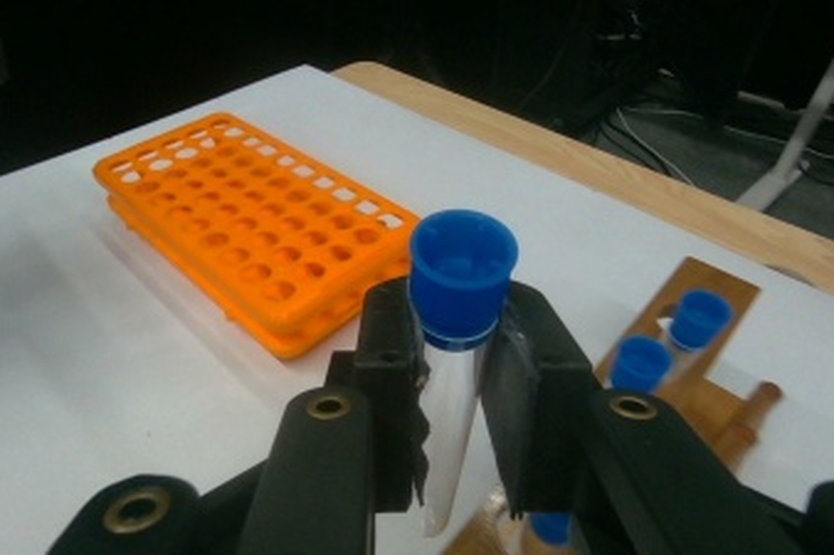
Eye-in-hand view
Looking at the orange rack and the blue cap at [465, 245], the camera sits closer to the blue cap.
The estimated width of the blue cap at [465, 245] is 1.4 centimetres.
The length of the blue cap at [465, 245] is about 2.1 centimetres.
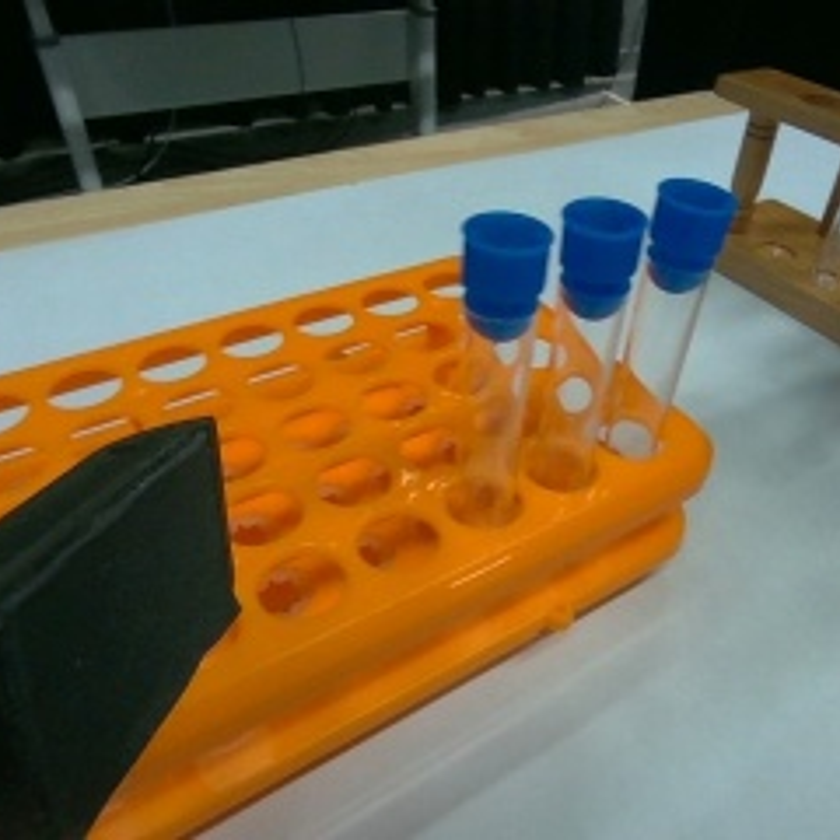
Looking at the orange rack and the blue cap at [509, 239], the camera sits closer to the blue cap.
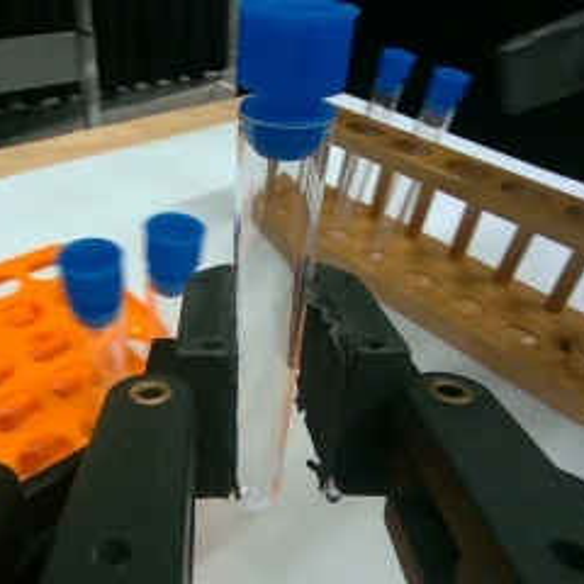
Looking at the blue-capped test tube at [295, 32] and the blue cap at [91, 256], the camera sits closer to the blue-capped test tube.
